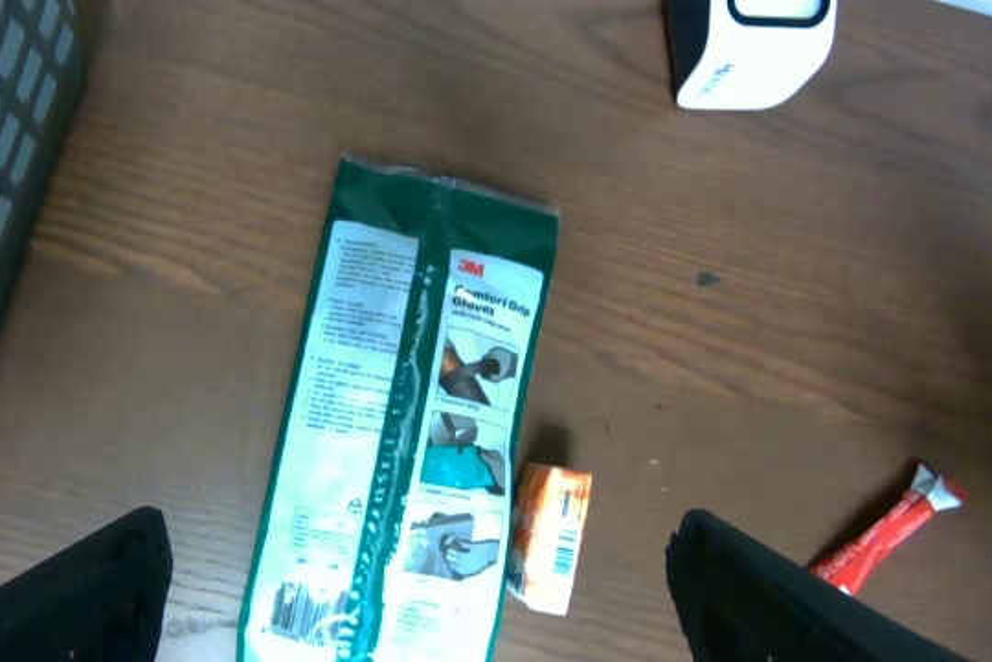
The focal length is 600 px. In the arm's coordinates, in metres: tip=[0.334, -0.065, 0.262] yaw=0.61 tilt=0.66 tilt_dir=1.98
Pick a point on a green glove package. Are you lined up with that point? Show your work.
Green glove package: at (384, 517)
Going straight down, the gripper lands at: (347, 474)
Error right in the image ≈ 0.020 m
Error up in the image ≈ -0.022 m
Image right, in the arm's axes = (cos(yaw), sin(yaw)) = (cos(0.61), sin(0.61)) = (0.820, 0.573)
Image up, in the arm's axes = (-sin(yaw), cos(yaw)) = (-0.573, 0.820)
Move = error right × image right + error up × image up = 0.020 × (0.820, 0.573) + (-0.022) × (-0.573, 0.820) = (0.029, -0.007) m
Target = tip + move = (0.334, -0.065) + (0.029, -0.007) = (0.363, -0.072) m
Distance to move = √(0.029² + (-0.007)²) = 0.030 m
Lined up (within 0.02 m)? 0.030 ≥ 0.02, so no
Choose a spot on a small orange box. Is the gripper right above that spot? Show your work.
Small orange box: at (552, 488)
Going straight down, the gripper lands at: (347, 474)
Error right in the image ≈ 0.110 m
Error up in the image ≈ -0.007 m
Image right, in the arm's axes = (cos(yaw), sin(yaw)) = (cos(0.61), sin(0.61)) = (0.820, 0.573)
Image up, in the arm's axes = (-sin(yaw), cos(yaw)) = (-0.573, 0.820)
Move = error right × image right + error up × image up = 0.110 × (0.820, 0.573) + (-0.007) × (-0.573, 0.820) = (0.094, 0.057) m
Target = tip + move = (0.334, -0.065) + (0.094, 0.057) = (0.428, -0.008) m
Distance to move = √(0.094² + 0.057²) = 0.110 m
Lined up (within 0.02 m)? 0.110 ≥ 0.02, so no
